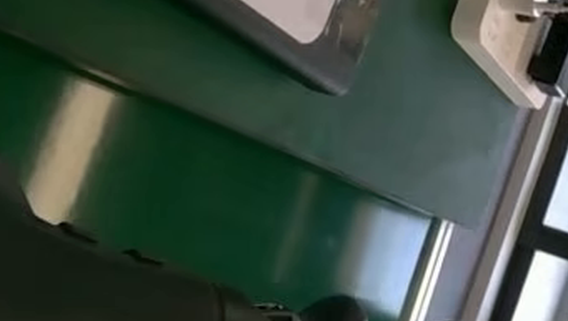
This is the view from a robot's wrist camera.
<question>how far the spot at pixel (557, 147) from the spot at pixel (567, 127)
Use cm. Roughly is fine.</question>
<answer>Roughly 10 cm in a straight line.</answer>
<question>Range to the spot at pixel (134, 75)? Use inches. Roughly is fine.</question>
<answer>It's roughly 15 in from the lens.</answer>
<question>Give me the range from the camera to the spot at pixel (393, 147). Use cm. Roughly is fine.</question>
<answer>The depth is 60 cm.</answer>
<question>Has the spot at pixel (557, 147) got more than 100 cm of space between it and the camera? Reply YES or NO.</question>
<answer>YES</answer>
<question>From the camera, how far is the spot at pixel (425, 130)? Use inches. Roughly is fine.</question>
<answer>About 25 in.</answer>
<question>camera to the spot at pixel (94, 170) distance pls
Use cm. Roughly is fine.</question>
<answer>Roughly 43 cm.</answer>
